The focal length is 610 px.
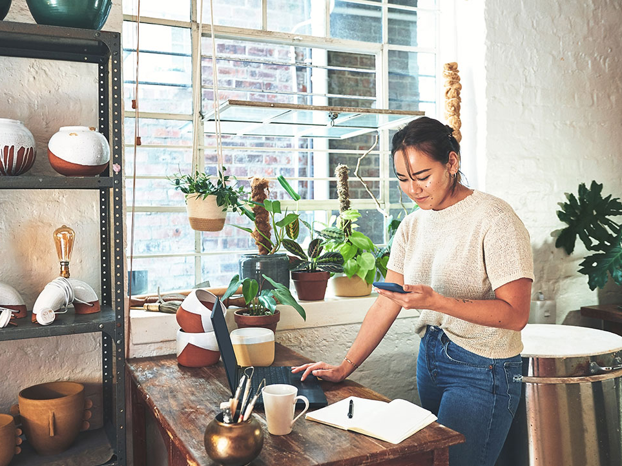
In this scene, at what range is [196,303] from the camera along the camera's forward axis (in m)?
2.32

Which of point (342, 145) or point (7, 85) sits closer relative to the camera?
point (7, 85)

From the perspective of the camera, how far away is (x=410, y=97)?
3.45 meters

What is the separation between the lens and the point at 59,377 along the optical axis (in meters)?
2.39

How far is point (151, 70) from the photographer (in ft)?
9.32

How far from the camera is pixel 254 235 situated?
2863mm

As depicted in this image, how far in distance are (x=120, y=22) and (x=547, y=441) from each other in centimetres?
234

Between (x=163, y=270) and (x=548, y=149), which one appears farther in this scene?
(x=548, y=149)

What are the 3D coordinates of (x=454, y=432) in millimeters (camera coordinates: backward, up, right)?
(-1670, -545, 392)

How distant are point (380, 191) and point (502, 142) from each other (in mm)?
707

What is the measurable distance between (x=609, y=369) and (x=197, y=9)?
241 cm

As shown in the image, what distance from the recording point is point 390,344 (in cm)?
311

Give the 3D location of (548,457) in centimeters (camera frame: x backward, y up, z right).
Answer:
(-234, -86, 91)

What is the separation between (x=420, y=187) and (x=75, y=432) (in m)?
1.47

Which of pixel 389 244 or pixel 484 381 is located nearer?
pixel 484 381

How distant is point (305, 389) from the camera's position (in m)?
1.97

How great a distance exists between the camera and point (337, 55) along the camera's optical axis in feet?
10.8

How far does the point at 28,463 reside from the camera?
6.67 feet

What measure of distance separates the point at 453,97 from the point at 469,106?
0.14 meters

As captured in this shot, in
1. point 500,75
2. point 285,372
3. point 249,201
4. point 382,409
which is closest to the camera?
point 382,409

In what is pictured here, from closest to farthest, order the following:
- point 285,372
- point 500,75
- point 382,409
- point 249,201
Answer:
point 382,409
point 285,372
point 249,201
point 500,75

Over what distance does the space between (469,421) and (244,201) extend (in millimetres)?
1348

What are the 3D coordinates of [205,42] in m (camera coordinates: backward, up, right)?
(-2.97, 0.92, -0.51)
